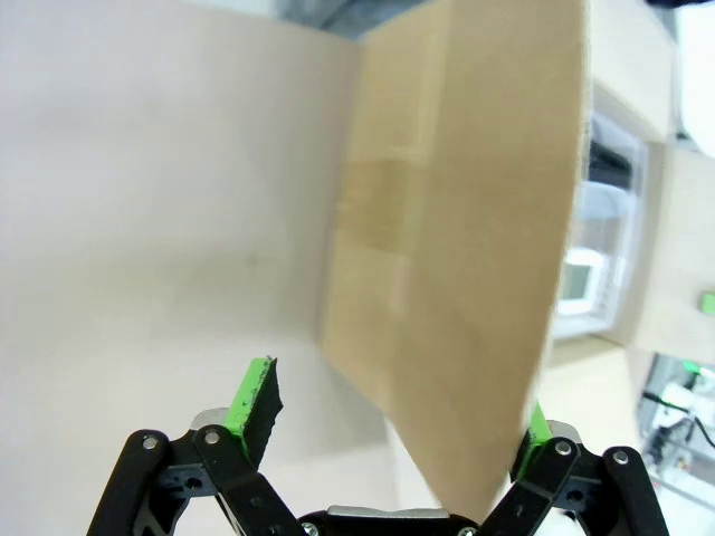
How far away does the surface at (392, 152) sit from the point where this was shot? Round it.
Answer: It's about 9 in away.
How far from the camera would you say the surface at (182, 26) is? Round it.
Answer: Its depth is about 9 in.
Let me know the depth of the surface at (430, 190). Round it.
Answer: About 7 in from the camera.
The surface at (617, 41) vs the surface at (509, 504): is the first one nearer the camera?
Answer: No.
